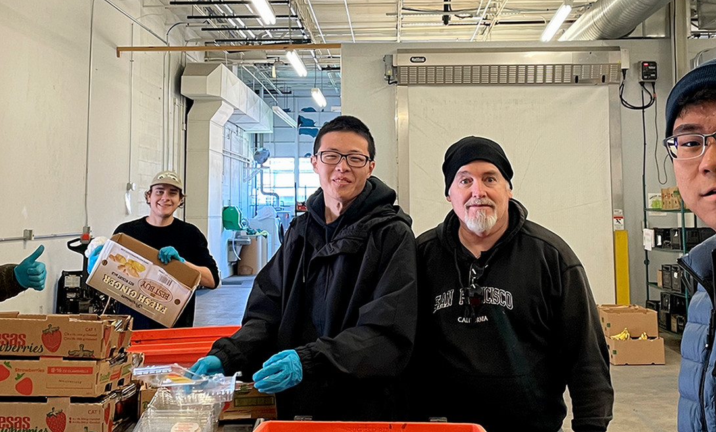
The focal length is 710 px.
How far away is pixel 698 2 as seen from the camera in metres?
8.69

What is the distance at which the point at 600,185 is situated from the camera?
5647mm

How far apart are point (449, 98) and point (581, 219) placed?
4.70ft

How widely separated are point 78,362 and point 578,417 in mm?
1446

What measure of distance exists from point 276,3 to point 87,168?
3.79 meters

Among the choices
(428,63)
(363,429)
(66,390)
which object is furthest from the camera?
(428,63)

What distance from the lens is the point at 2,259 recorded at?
19.8ft

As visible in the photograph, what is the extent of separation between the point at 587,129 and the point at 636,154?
100 inches

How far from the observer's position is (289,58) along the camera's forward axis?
9844mm

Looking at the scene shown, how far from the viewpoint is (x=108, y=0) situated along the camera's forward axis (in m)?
8.50

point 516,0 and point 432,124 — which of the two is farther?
point 516,0

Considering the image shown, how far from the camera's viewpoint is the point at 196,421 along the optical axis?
1.97m

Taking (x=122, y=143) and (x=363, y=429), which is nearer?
(x=363, y=429)

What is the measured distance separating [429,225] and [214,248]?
6.83 metres

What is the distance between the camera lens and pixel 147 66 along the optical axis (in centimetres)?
977

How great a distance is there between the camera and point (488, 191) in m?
2.07

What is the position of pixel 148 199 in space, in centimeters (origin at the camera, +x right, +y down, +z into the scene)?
(-125, -9, 426)

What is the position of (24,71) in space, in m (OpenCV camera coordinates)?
(-2.99, -1.29, 6.48)

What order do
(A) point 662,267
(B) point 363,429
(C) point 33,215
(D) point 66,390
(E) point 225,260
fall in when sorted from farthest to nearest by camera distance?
(E) point 225,260 > (A) point 662,267 > (C) point 33,215 > (D) point 66,390 > (B) point 363,429

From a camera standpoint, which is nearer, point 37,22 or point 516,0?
point 37,22

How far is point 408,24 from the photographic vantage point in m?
12.0

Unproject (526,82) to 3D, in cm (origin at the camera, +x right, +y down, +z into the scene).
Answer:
(131, -103, 558)

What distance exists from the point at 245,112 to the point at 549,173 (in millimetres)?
8330
